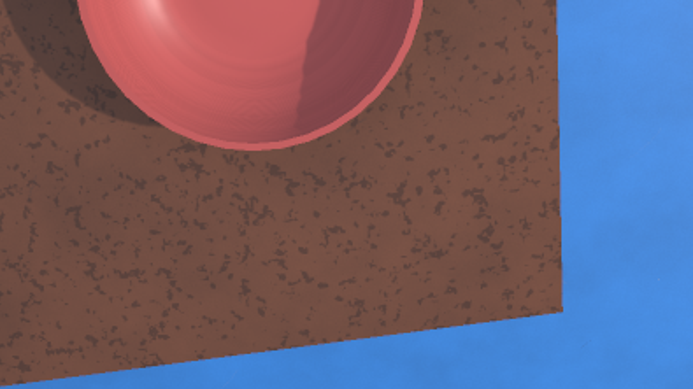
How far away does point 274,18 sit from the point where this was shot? 297 mm.
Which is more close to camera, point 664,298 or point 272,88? Point 272,88.
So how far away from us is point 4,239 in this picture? 333 mm.
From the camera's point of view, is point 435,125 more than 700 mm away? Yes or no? No.
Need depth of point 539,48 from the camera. 314 mm.
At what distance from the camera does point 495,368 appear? 384 mm.
